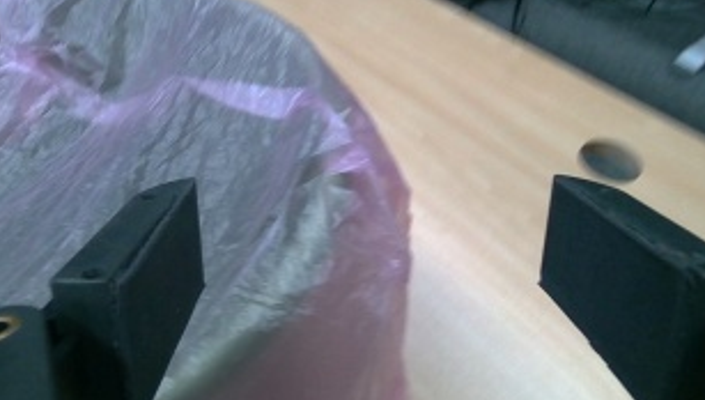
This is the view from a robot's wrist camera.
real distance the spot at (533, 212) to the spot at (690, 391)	33.8 cm
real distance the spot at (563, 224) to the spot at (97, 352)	7.9 cm
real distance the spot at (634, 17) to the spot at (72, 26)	195.2 cm
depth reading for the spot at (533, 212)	39.5 cm
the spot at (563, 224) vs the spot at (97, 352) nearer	The spot at (97, 352)
